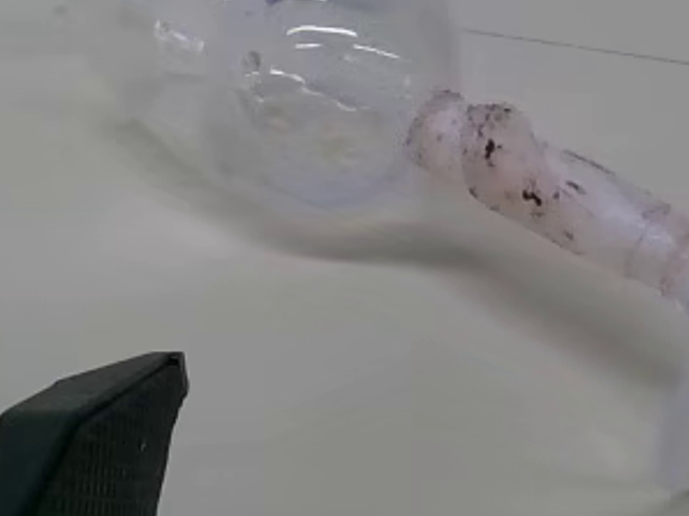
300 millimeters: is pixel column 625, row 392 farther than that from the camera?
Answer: No.
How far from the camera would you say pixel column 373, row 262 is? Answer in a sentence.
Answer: Its depth is about 210 millimeters.
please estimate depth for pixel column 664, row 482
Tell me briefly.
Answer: Around 159 millimeters.
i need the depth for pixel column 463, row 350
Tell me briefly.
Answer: Roughly 188 millimeters.
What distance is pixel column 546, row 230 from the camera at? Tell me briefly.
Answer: Maybe 180 millimeters.
